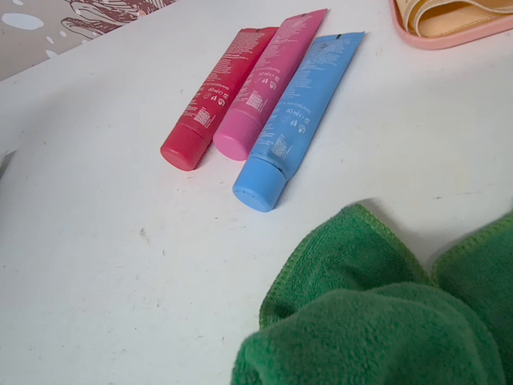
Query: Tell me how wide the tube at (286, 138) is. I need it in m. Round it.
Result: 0.03 m
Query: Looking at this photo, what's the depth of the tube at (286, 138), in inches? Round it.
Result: 9 in
